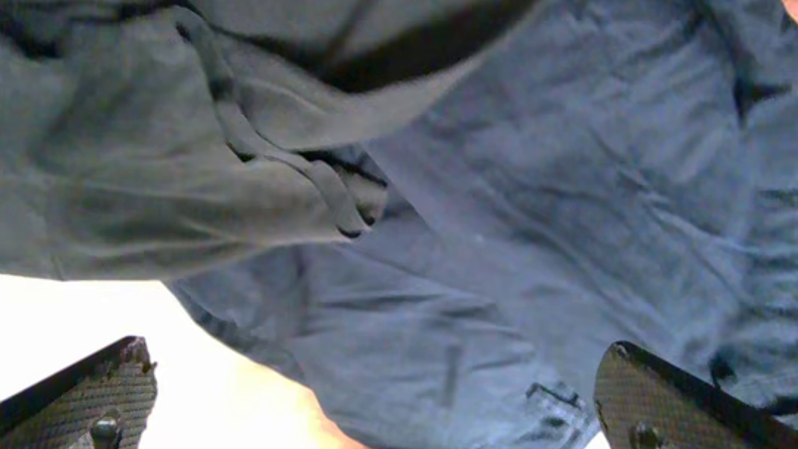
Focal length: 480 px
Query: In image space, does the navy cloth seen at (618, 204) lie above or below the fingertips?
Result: Above.
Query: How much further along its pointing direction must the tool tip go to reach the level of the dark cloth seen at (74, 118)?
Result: 7.4 inches.
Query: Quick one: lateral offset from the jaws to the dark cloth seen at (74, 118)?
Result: 6.8 inches left.
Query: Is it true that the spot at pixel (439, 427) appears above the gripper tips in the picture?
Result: No.
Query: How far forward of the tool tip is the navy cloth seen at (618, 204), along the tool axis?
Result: 6.7 inches.
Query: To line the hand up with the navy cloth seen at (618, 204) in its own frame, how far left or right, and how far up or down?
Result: 5.4 inches right and 1.9 inches down.
